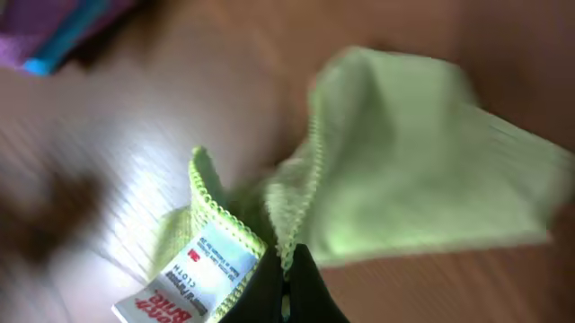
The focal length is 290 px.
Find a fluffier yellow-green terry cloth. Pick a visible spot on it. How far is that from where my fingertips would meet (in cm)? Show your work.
Where the fingertips would meet: at (284, 267), depth ≈ 9.5 cm
Fluffier yellow-green terry cloth: at (414, 176), depth ≈ 22.4 cm
Ahead = object depth - fingertip depth = 22.4 - 9.5 = 12.9 cm
Right of the fingertips ≈ 10.0 cm
Down from the fingertips ≈ -2.2 cm
Straight-line distance = √(ahead² + right² + down²) = √(12.9² + 10.0² + (-2.2)²) = 16.5 cm
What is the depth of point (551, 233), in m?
0.231
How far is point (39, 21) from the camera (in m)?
0.160
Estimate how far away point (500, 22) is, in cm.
21.2
